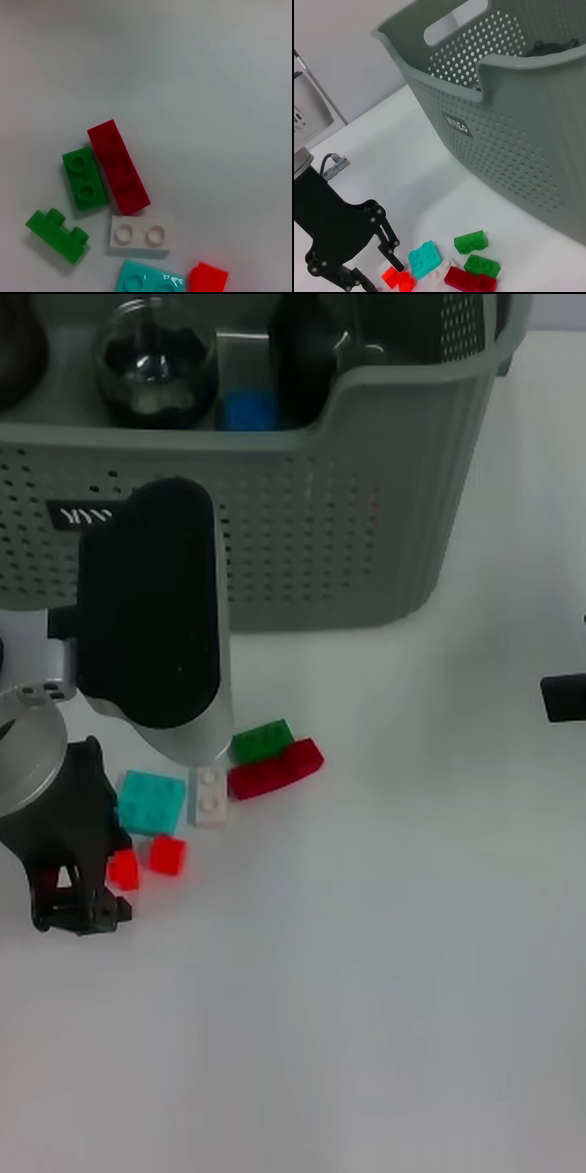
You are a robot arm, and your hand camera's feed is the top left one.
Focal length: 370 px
What distance is the white brick located at <138, 235> from the camera at, in mm? A rough figure will do.
Answer:
179
Determine the physical width of the dark red brick located at <118, 167>. Answer in mm. A rough figure will do.
Answer:
14
Tell me how wide the green brick located at <84, 179> is. Answer in mm. A rough figure will do.
Answer:
16
distance the teal brick located at <150, 280> and the white brick located at <138, 235>
Answer in mm. A rough figure will do.
Answer:
22
